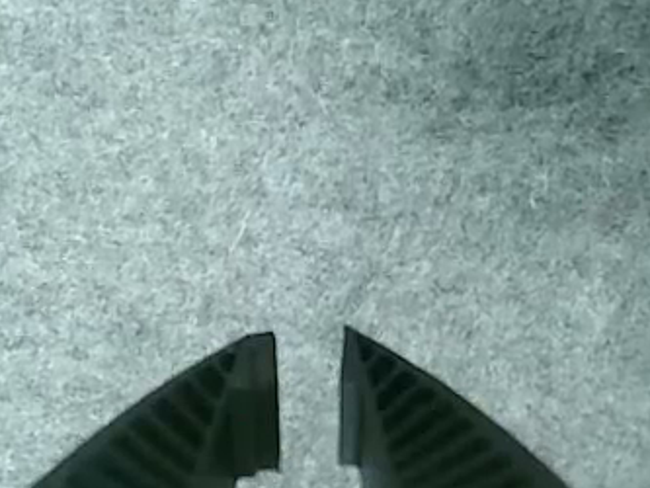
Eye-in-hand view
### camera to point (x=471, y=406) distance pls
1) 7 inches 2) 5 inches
2

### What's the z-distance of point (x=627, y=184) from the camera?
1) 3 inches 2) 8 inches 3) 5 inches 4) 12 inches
2

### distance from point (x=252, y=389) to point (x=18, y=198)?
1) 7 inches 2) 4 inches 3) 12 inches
2

